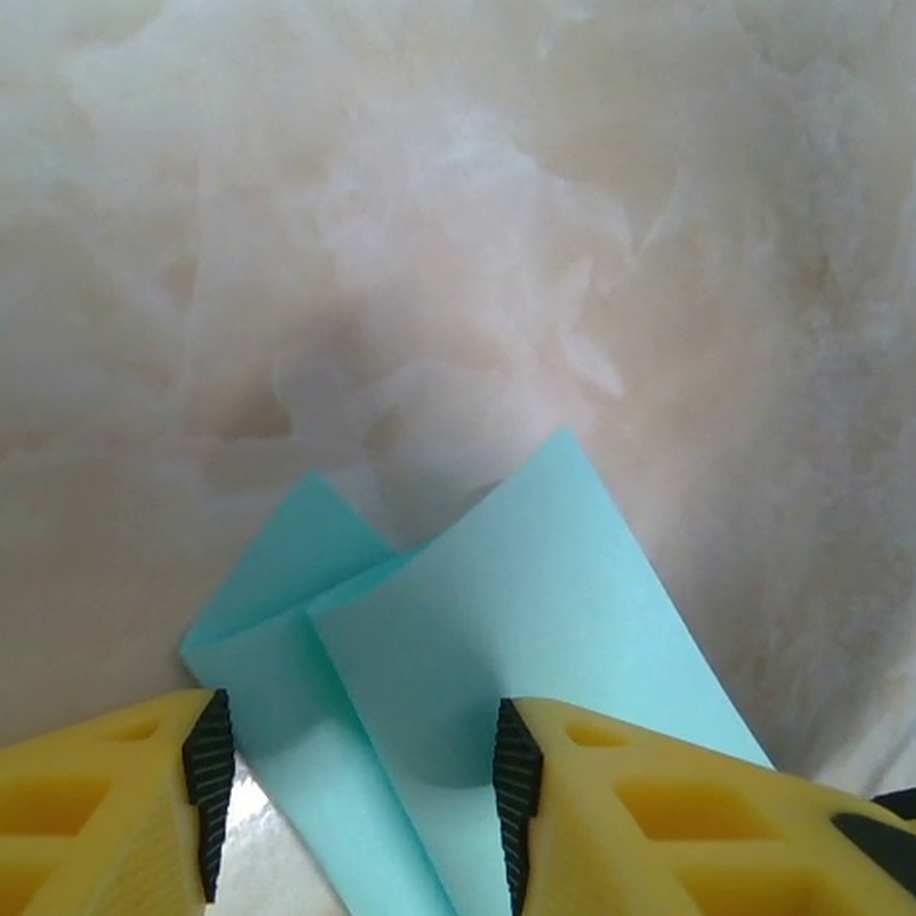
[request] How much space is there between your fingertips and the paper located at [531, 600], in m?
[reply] 0.044
